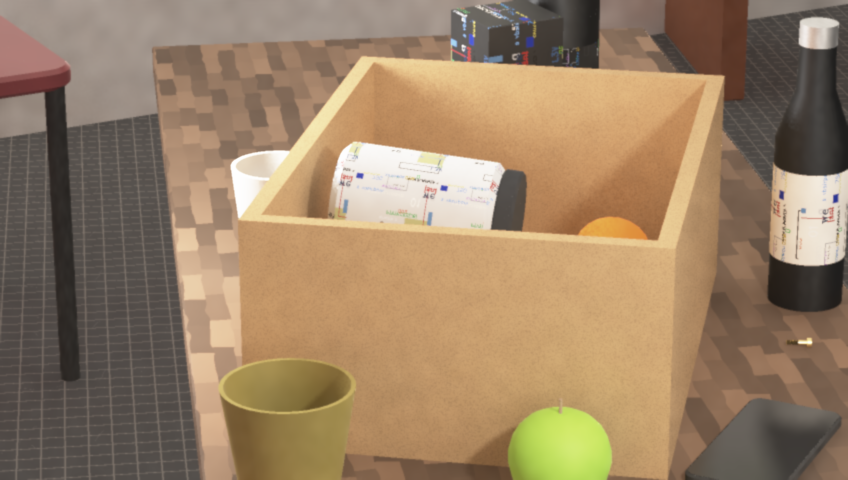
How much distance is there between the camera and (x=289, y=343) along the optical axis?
1.767 meters

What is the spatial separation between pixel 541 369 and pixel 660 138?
15.40 inches

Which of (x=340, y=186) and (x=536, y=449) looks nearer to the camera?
(x=536, y=449)

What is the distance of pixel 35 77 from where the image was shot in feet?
11.218

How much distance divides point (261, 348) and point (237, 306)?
277 mm

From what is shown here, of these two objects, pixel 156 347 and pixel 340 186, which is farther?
pixel 156 347

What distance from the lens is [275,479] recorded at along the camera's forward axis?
1669 mm

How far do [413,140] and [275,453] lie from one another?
51.2 centimetres

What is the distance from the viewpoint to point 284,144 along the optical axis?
7.974ft

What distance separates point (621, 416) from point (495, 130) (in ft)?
1.384

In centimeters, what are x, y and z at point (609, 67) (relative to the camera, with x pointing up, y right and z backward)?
(18.1, 19.4, -266.7)

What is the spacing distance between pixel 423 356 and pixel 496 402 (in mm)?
60

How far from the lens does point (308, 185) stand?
6.196 feet

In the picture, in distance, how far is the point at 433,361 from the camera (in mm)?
1751

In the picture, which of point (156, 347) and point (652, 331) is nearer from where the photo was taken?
point (652, 331)

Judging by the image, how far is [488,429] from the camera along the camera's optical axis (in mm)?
1761

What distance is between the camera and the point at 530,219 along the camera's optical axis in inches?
83.35

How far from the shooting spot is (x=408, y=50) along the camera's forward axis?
2727mm

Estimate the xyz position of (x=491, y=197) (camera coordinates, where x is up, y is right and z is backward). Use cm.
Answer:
(3.1, 4.9, -184.3)

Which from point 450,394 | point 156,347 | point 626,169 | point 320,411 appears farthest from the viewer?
point 156,347

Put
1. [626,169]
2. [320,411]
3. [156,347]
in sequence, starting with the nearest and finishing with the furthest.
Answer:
[320,411]
[626,169]
[156,347]

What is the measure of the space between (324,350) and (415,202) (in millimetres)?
146

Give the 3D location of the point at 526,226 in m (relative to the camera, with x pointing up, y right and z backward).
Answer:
(0.011, 0.085, -2.120)
